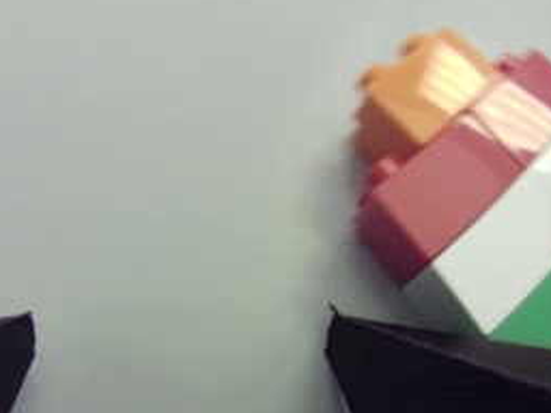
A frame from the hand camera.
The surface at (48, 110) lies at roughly 14.5cm from the camera.
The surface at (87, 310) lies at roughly 12.4cm from the camera.
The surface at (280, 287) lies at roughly 12.4cm from the camera.
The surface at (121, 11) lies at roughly 15.7cm from the camera.
